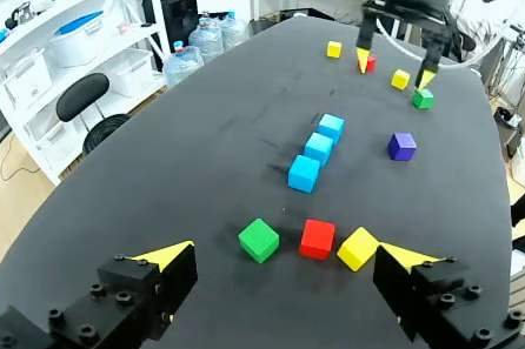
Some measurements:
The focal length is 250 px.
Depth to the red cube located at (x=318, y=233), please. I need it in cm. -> 23.9 cm or so.
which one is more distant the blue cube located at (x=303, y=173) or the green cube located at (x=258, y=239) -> The blue cube is further.
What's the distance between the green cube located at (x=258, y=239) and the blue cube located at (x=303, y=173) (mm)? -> Looks like 96 mm.
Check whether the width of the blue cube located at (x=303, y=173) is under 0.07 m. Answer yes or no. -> Yes
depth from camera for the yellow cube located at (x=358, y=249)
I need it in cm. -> I'd say 22.5 cm.
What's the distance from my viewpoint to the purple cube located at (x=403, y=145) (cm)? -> About 32.6 cm from the camera.
